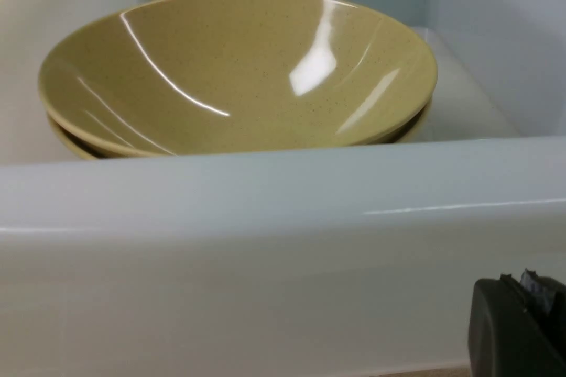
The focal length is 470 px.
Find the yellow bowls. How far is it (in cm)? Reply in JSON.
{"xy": [236, 78], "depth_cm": 37.4}
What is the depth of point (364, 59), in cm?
36.0
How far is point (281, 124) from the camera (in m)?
0.368
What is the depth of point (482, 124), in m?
0.429
